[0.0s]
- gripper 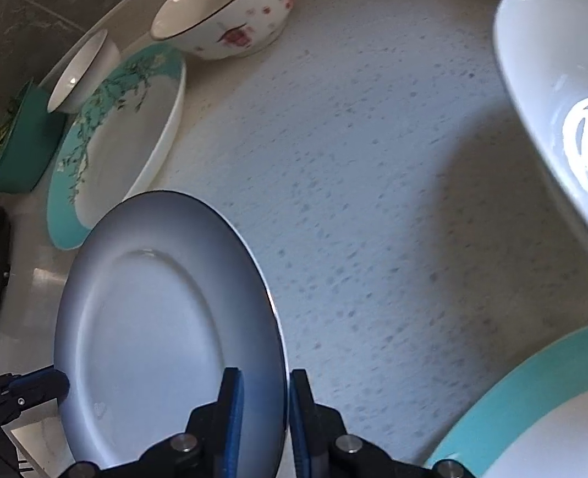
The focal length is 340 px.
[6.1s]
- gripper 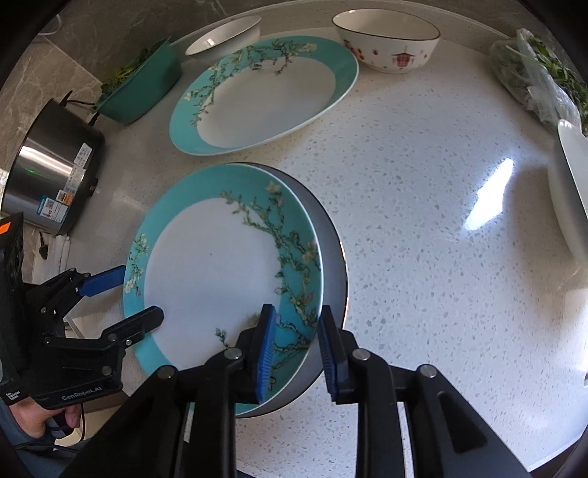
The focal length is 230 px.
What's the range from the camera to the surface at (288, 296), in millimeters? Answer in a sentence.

The surface at (288, 296) lies at roughly 134 millimeters from the camera.

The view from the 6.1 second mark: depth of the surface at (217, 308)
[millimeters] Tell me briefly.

The depth of the surface at (217, 308) is 151 millimeters.

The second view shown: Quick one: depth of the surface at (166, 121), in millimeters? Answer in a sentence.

Relative to the camera, the surface at (166, 121) sits at a depth of 239 millimeters.

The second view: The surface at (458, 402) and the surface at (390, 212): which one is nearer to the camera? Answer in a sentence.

Comparing how far the surface at (458, 402) and the surface at (390, 212) are from the camera, the nearer is the surface at (458, 402).

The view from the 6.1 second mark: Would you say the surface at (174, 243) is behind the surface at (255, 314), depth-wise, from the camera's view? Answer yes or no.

Yes

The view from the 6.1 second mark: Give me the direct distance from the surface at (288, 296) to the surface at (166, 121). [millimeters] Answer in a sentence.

A straight line from the surface at (288, 296) to the surface at (166, 121) would be 295 millimeters long.

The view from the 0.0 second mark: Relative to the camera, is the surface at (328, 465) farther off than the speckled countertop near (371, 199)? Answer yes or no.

No

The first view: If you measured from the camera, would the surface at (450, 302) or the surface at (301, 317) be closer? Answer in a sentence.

When the surface at (450, 302) and the surface at (301, 317) are compared by distance to the camera, the closer is the surface at (450, 302).

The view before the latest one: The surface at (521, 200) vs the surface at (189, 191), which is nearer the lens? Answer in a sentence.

Of the surface at (521, 200) and the surface at (189, 191), the camera is closer to the surface at (521, 200).

